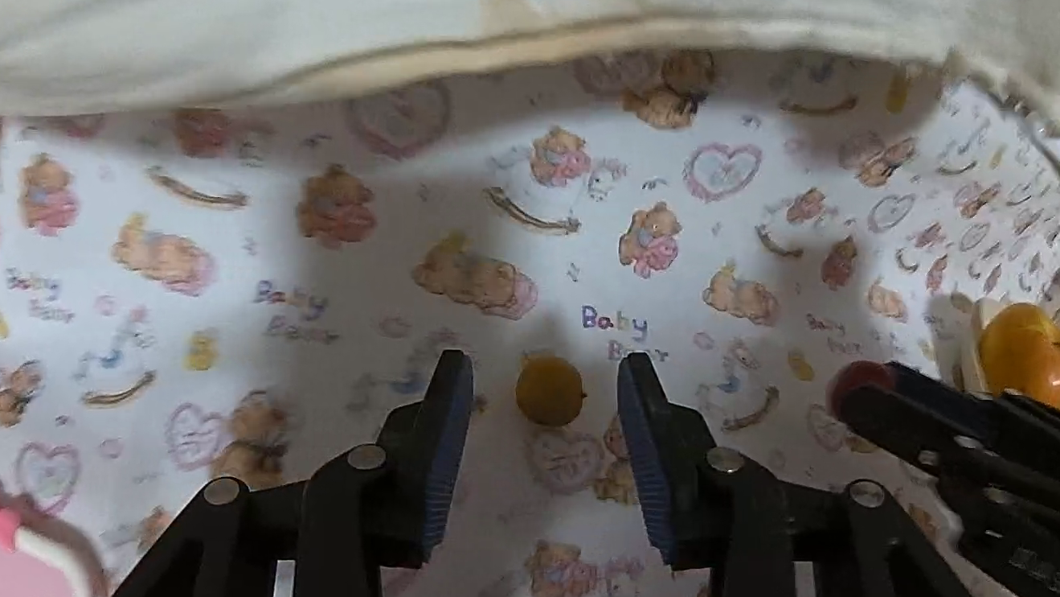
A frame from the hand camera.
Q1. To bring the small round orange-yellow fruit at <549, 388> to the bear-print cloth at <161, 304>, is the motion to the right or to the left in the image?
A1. Left.

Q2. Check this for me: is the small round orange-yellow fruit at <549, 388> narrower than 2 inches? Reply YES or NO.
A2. YES.

